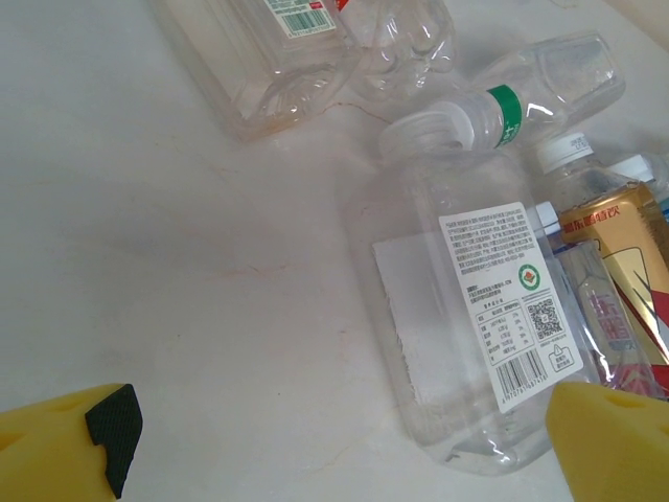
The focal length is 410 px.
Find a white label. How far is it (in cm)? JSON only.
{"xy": [518, 319], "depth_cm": 18.4}
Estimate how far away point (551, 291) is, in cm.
19.5
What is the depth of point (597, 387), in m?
0.085
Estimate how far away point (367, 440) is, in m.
0.188
